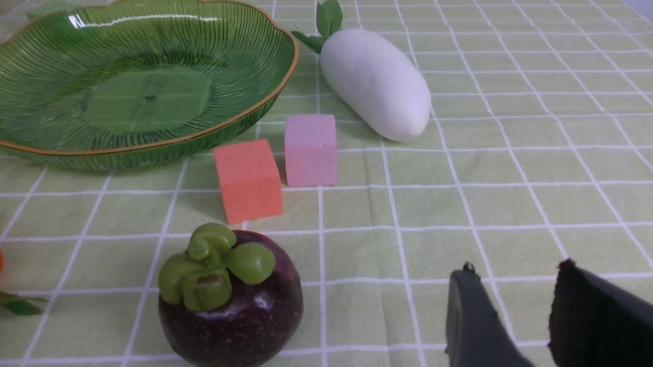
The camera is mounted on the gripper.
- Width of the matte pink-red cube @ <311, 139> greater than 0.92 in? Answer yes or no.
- Yes
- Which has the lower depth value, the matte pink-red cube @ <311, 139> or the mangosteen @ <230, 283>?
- The mangosteen
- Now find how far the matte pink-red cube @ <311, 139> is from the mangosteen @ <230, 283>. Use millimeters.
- 129 mm
